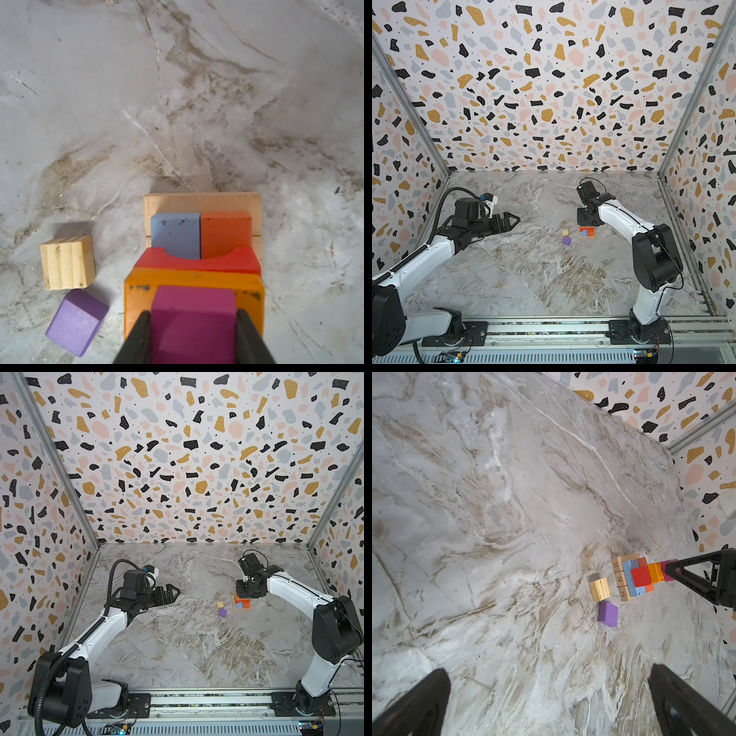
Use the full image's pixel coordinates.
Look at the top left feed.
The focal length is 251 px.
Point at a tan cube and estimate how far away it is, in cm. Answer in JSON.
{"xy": [67, 266], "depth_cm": 16.7}
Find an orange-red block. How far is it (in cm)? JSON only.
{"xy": [225, 232], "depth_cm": 14.3}
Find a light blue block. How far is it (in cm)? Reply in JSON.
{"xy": [175, 234], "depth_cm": 14.5}
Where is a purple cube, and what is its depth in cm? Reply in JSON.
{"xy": [76, 322], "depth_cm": 16.9}
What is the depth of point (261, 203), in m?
0.156
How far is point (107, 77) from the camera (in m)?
0.171
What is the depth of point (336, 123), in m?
0.164
